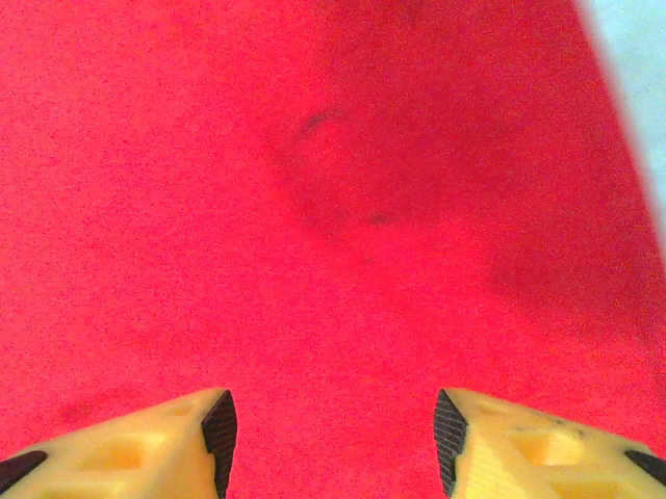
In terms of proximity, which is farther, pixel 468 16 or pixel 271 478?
pixel 271 478

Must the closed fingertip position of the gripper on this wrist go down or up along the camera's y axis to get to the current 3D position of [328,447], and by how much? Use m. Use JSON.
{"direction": "down", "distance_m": 0.035}

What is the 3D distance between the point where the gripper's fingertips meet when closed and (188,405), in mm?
32

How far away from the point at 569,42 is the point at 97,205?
174 millimetres

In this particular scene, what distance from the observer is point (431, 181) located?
0.390 feet

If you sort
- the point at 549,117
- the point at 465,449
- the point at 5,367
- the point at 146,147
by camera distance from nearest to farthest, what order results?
1. the point at 465,449
2. the point at 549,117
3. the point at 146,147
4. the point at 5,367

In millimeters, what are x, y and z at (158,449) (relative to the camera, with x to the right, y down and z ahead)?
(-28, 32, 66)

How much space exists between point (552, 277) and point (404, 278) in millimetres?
41

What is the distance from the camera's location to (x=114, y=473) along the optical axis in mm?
59

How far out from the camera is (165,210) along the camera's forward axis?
0.16 meters

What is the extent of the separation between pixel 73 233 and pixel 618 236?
20.1 cm

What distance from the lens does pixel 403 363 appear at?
5.20 inches

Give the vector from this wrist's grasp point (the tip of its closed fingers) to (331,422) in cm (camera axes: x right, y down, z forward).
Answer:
(-0.1, 2.5, 5.2)

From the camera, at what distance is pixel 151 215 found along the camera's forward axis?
159 millimetres

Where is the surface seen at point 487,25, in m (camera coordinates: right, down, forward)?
(0.041, -0.060, 0.106)

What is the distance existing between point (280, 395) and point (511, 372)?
8.0cm

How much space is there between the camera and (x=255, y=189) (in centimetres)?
14.0

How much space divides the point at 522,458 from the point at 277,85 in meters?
0.12

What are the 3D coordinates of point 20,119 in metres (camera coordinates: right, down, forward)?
(-0.136, -0.059, 0.176)

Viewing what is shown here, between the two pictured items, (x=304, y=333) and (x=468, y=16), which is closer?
(x=468, y=16)

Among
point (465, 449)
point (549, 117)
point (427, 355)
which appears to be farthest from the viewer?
point (427, 355)

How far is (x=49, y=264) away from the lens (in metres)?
0.19

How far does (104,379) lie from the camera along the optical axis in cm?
18.4

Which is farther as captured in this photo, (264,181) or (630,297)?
(264,181)

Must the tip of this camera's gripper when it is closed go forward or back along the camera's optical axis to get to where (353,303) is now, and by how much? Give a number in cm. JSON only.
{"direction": "forward", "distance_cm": 4.1}

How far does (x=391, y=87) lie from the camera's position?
11.8 cm

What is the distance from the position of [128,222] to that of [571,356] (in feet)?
0.54
